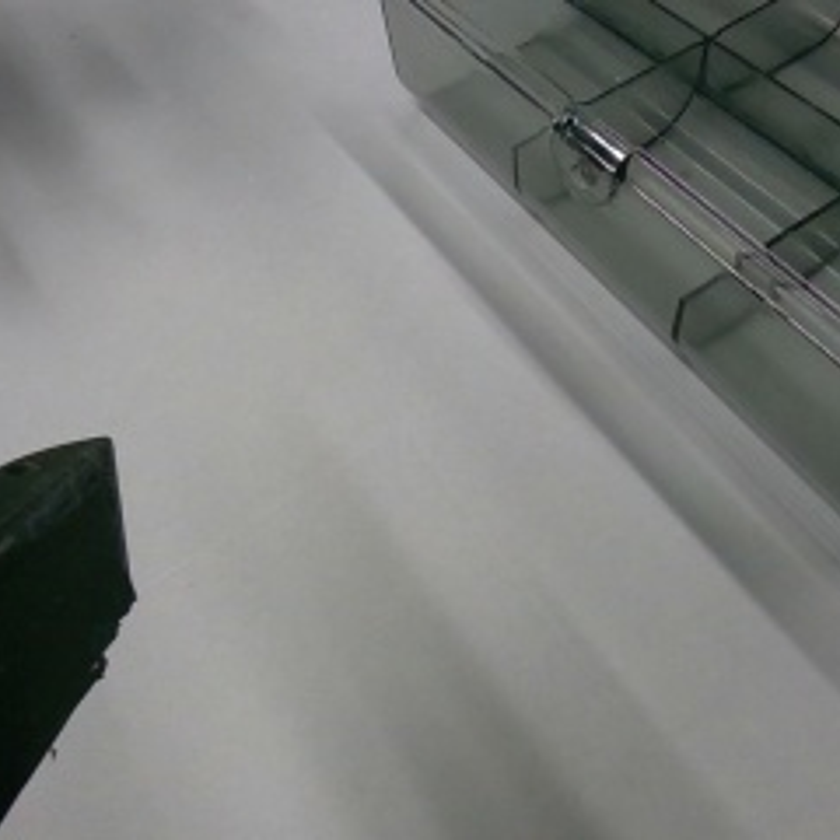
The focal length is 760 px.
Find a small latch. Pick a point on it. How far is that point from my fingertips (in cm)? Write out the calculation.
Where the fingertips would meet: pixel (488, 477), depth ~ 11.2 cm
Small latch: pixel (593, 155), depth ~ 15.2 cm
Forward = object depth - fingertip depth = 15.2 - 11.2 = 4.0 cm
Right of the fingertips ~ 2.4 cm
Down from the fingertips ~ -6.2 cm
Distance = sqrt(forward**2 + right**2 + down**2) = sqrt(4.0**2 + 2.4**2 + (-6.2)**2) = 7.8 cm
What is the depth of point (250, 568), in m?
0.17
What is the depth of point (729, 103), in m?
0.21
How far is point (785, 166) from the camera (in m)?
0.20
